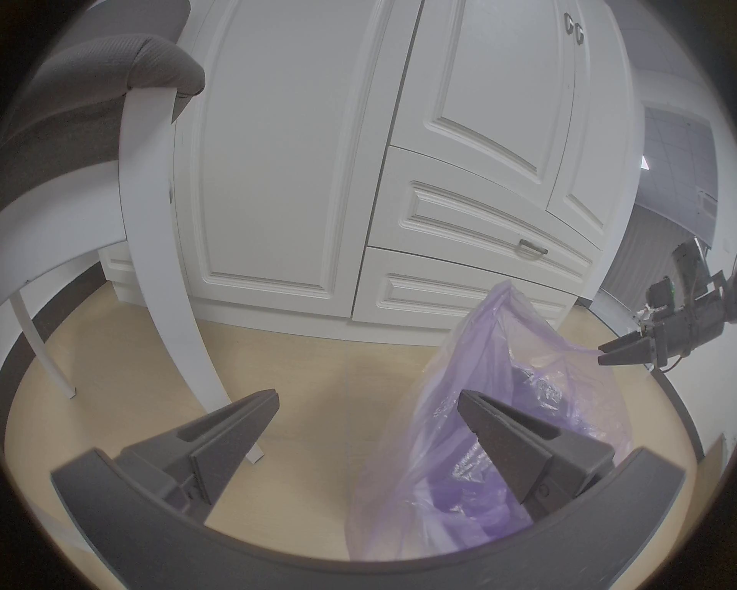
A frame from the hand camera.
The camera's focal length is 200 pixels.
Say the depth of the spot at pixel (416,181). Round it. 31 cm
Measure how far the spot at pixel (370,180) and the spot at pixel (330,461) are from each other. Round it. 47 cm
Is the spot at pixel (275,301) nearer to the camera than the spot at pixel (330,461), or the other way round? the spot at pixel (330,461)
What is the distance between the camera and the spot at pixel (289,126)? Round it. 25 cm
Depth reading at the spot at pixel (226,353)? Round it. 39 cm
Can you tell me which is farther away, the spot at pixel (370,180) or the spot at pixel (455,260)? the spot at pixel (455,260)
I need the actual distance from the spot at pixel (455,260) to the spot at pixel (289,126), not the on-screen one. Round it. 40 cm
